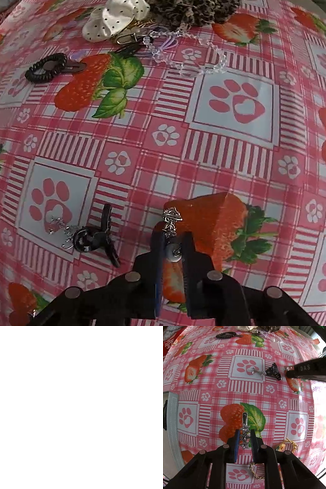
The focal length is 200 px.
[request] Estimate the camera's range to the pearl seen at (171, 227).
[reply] 0.124 m
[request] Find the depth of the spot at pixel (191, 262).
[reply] 0.077 m
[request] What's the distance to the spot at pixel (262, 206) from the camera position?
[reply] 0.124 m
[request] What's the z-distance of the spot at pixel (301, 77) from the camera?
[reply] 0.155 m
